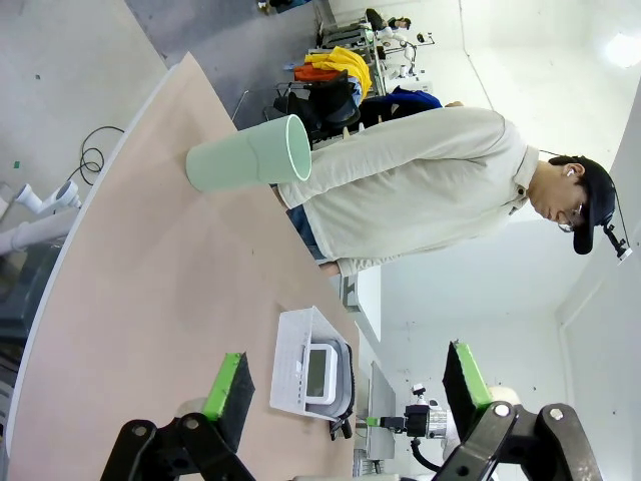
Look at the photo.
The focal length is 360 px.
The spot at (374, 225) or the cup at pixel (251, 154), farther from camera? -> the spot at (374, 225)
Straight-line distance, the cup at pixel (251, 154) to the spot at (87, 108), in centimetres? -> about 110.2 centimetres
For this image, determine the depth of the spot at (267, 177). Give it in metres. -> about 0.455 metres
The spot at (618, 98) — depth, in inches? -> about 126.1 inches
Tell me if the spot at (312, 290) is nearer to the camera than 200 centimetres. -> yes
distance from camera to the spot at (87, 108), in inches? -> about 43.1 inches
